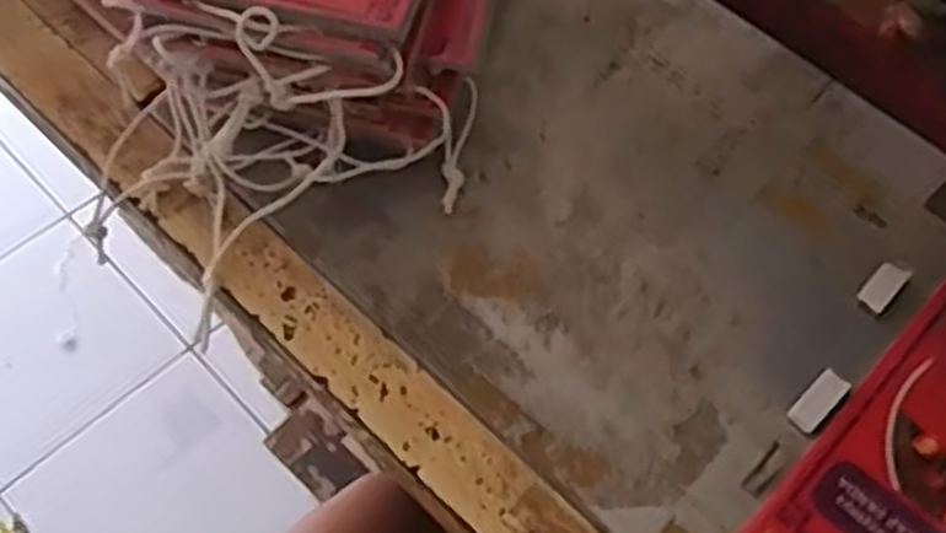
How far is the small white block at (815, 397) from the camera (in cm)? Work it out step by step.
Edges: (840, 377), (796, 427)
Physical size: about 2.8 cm
Size in pixels = sqrt((840 - 796)^2 + (427 - 377)^2) = 67 px
Focal length: about 990 px
Depth = focal length * physical size / size in pixels = 990 * 2.8 / 67 = 41.4 cm
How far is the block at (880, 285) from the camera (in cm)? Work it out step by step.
Edges: (899, 267), (866, 308)
Physical size: about 2.3 cm
Size in pixels = sqrt((899 - 866)^2 + (308 - 267)^2) = 53 px
Depth = focal length * physical size / size in pixels = 990 * 2.3 / 53 = 43.0 cm
